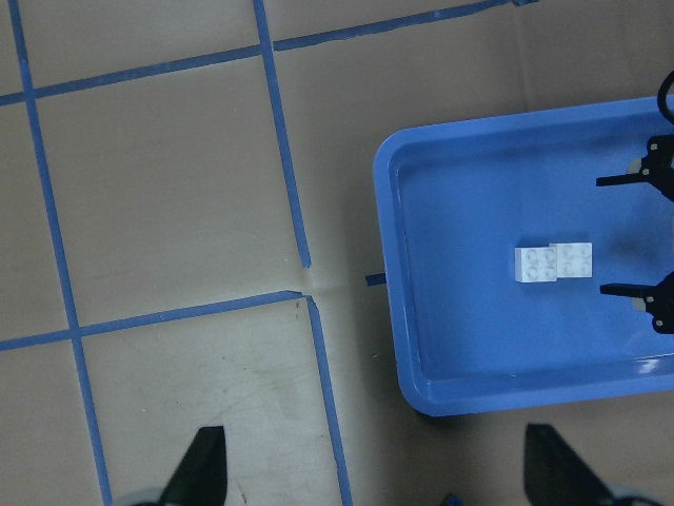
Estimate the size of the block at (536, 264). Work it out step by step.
True size ≈ 3.6 cm
Endpoints: (515, 264), (556, 264)
Apparent size = 556 - 515 = 41 px
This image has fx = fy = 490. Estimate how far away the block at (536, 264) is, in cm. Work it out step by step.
Depth = focal length × true size / apparent size = 490 × 3.6 / 41 = 43.0 cm
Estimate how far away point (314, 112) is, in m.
0.474
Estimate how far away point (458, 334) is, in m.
0.477
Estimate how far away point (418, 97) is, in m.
0.471
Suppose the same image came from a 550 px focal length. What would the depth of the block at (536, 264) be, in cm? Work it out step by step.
Depth = focal length × true size / apparent size = 550 × 3.6 / 41 = 48.3 cm
